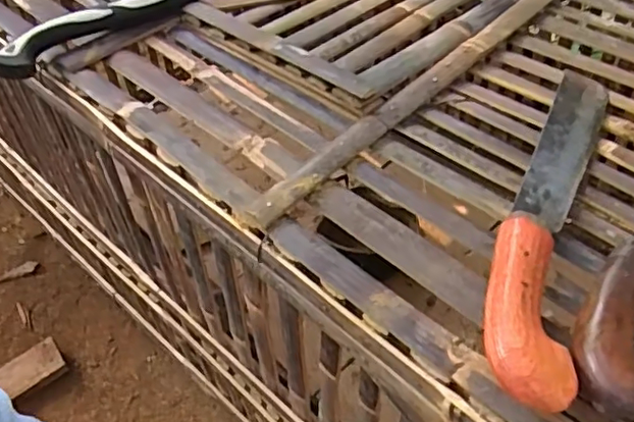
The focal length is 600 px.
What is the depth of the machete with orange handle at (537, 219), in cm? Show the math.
Edge pixels: (568, 71), (532, 410)
Real size: about 27.8 cm
Size in the image = sqrt((568 - 532)^2 + (410 - 71)^2) = 341 px
Distance from the camera = focal length * real size / size in the image = 600 * 27.8 / 341 = 48.9 cm
